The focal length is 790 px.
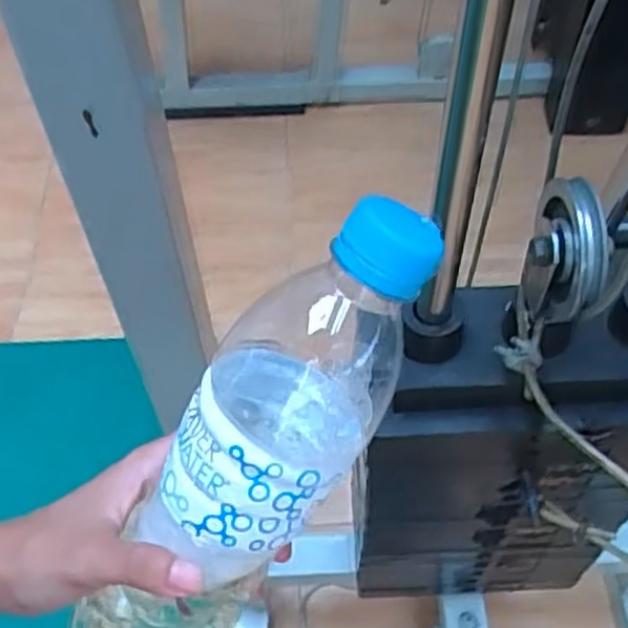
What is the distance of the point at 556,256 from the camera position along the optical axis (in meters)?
0.495

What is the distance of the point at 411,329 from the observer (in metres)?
0.548

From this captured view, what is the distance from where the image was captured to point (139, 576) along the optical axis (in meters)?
0.275

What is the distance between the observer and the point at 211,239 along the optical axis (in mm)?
1584

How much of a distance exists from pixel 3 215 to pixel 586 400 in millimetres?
1186

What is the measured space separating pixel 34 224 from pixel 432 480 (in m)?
1.037

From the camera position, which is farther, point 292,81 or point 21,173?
point 292,81

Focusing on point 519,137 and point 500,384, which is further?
point 519,137

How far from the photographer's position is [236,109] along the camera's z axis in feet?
5.484

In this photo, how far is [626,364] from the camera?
56.1cm

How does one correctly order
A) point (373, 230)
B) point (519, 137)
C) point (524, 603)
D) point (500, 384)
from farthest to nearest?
point (519, 137) → point (524, 603) → point (500, 384) → point (373, 230)

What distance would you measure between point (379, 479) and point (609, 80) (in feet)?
3.408

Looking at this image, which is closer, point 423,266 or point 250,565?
point 423,266

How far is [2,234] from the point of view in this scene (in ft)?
4.879

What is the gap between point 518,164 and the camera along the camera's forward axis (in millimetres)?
1619

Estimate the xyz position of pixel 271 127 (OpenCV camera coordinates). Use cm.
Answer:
(-8.9, -39.4, 167.3)

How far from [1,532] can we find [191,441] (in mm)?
109

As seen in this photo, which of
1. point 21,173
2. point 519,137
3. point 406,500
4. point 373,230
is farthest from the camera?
point 519,137

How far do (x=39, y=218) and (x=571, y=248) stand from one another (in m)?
1.134

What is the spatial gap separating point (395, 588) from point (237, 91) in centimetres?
110.6

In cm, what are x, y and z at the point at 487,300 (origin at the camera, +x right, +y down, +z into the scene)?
(13.2, -1.0, 60.0)

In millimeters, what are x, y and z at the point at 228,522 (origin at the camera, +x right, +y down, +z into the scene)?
(-29, 71, 271)

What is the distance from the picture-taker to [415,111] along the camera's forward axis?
1566 mm
